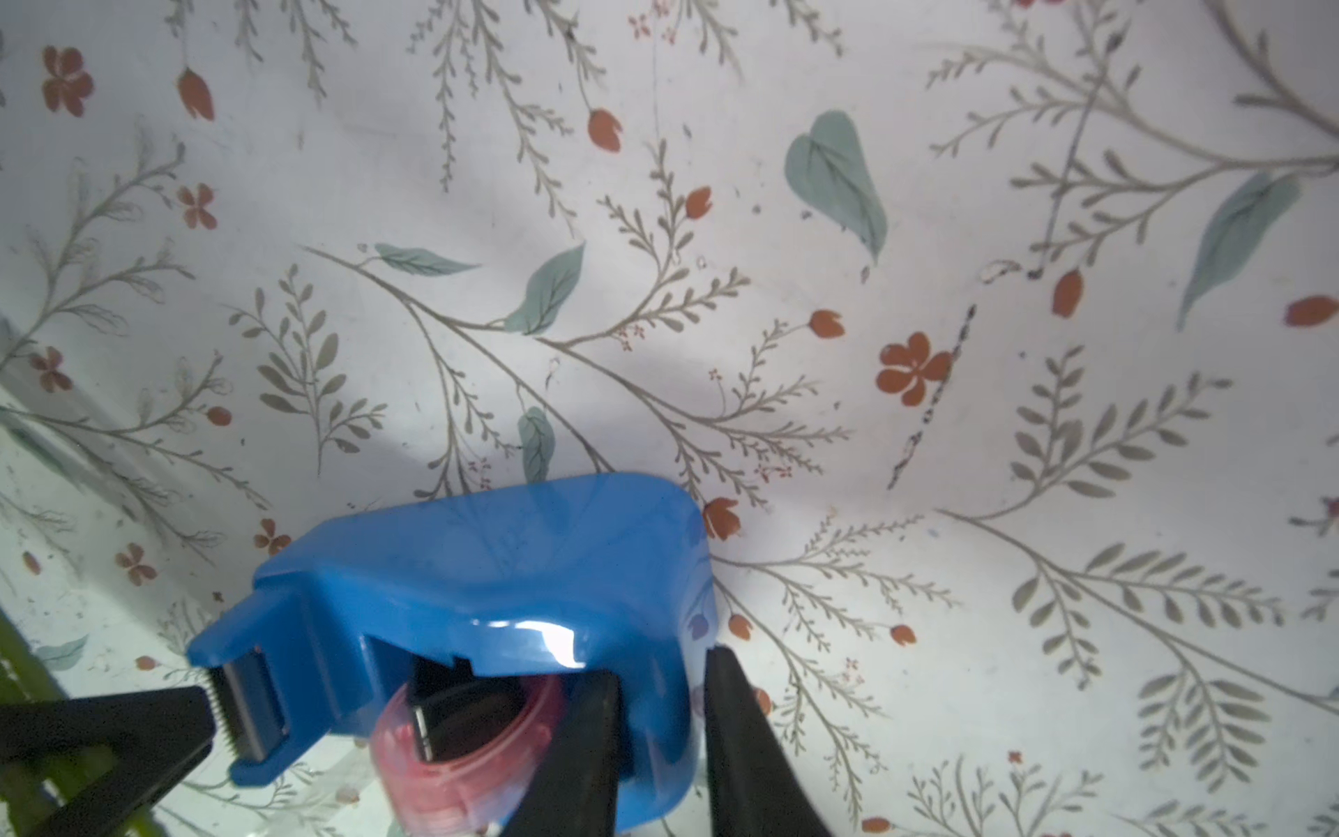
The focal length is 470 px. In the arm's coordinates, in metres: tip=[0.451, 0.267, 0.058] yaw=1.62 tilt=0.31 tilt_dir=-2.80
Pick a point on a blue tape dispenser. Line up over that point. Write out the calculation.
Blue tape dispenser: pixel (492, 573)
Going straight down, the gripper lands at: (667, 676)
Gap right in the image ≈ -0.038 m
Gap up in the image ≈ 0.017 m
Image right, in the arm's axes = (cos(yaw), sin(yaw)) = (cos(1.62), sin(1.62)) = (-0.049, 0.999)
Image up, in the arm's axes = (-sin(yaw), cos(yaw)) = (-0.999, -0.049)
Move = gap right · image right + gap up · image up = -0.038 · (-0.049, 0.999) + 0.017 · (-0.999, -0.049) = (-0.015, -0.039) m
Goal = tip + move = (0.451, 0.267) + (-0.015, -0.039) = (0.436, 0.228) m
Distance to move = √((-0.015)² + (-0.039)²) = 0.042 m
Lined up before moving (within 0.02 m)? 0.042 ≥ 0.02, so no
